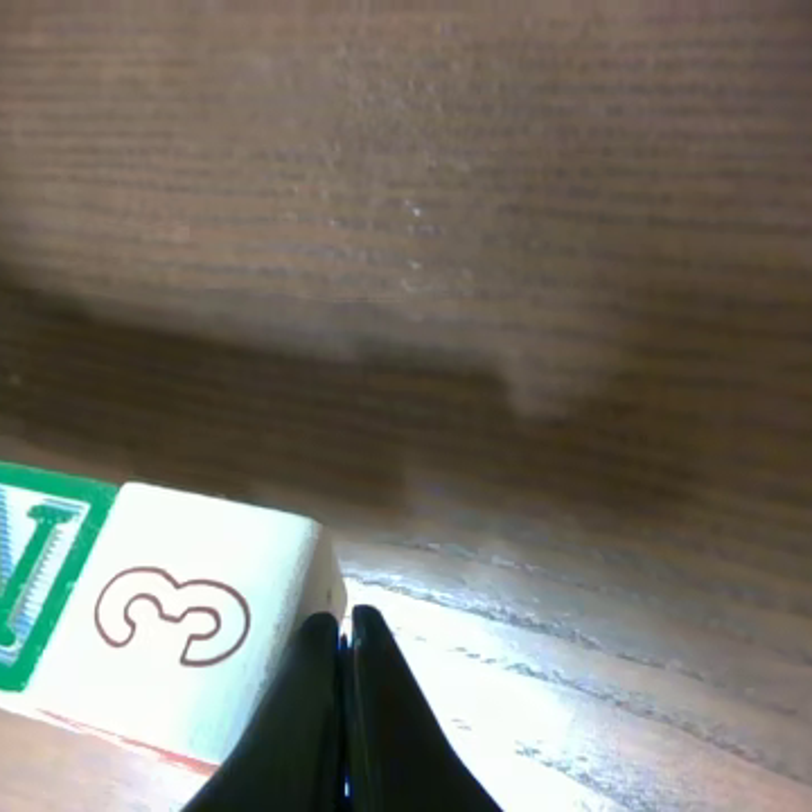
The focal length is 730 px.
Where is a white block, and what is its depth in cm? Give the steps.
Pixel: (208, 574)
Endpoints: (140, 743), (252, 506)
Apparent size = √((252 − 140)² + (743 − 506)²) = 262 px
True size ≈ 3.1 cm
Distance = focal length × true size ÷ apparent size = 730 × 3.1 ÷ 262 = 8.6 cm
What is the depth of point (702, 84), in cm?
12.3
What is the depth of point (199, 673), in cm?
8.5
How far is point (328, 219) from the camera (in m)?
0.144
